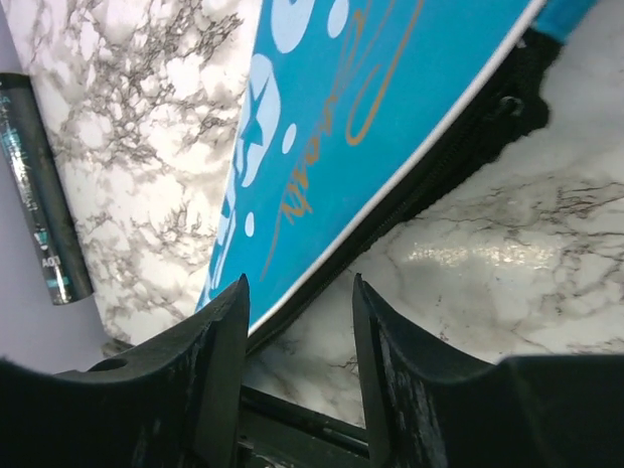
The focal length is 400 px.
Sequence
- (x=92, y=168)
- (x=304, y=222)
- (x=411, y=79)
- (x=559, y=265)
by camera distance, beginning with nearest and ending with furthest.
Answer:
(x=411, y=79) < (x=304, y=222) < (x=559, y=265) < (x=92, y=168)

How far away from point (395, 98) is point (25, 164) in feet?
2.345

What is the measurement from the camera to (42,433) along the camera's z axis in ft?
0.141

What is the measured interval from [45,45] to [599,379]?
759 millimetres

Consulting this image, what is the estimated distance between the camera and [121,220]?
58.4 centimetres

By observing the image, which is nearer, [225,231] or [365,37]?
[365,37]

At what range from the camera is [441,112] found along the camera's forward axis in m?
0.125

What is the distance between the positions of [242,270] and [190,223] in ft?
0.724

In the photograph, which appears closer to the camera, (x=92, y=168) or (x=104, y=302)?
(x=92, y=168)

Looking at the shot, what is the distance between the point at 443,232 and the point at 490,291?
48 mm

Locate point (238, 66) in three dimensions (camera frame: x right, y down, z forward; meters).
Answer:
(-0.065, -0.147, 0.348)

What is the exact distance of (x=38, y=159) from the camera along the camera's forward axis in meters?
0.668

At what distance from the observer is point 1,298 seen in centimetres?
68.0

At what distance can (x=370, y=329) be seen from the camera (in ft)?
0.328

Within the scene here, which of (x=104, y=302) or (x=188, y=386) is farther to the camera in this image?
(x=104, y=302)

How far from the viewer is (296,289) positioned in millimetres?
197

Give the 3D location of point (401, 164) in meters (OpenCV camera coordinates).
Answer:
(0.031, -0.024, 0.139)

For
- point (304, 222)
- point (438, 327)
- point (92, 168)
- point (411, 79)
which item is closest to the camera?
point (411, 79)

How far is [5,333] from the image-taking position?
0.684 metres

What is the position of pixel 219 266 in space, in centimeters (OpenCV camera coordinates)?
(-7.2, 2.5, 31.1)

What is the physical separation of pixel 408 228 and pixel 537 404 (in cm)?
25.7

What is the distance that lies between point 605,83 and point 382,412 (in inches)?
7.90

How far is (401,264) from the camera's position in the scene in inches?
11.59
